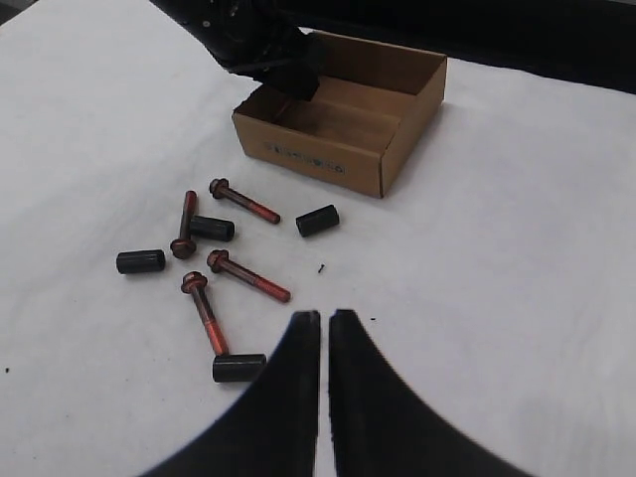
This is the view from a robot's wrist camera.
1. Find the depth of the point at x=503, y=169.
44.5 cm
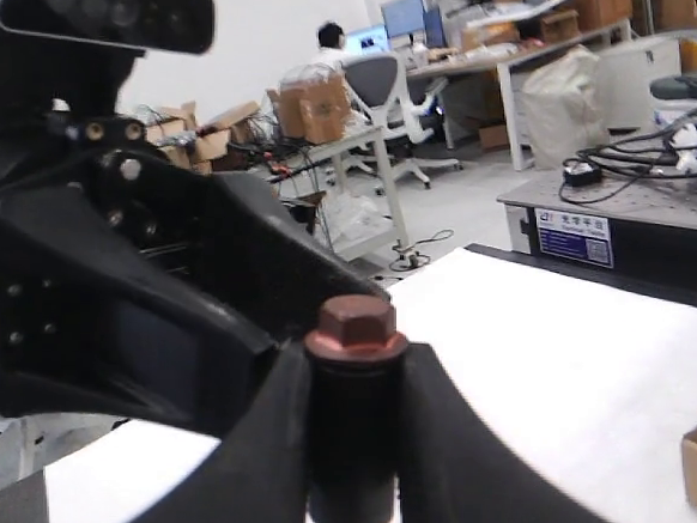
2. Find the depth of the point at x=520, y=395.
54.0 cm
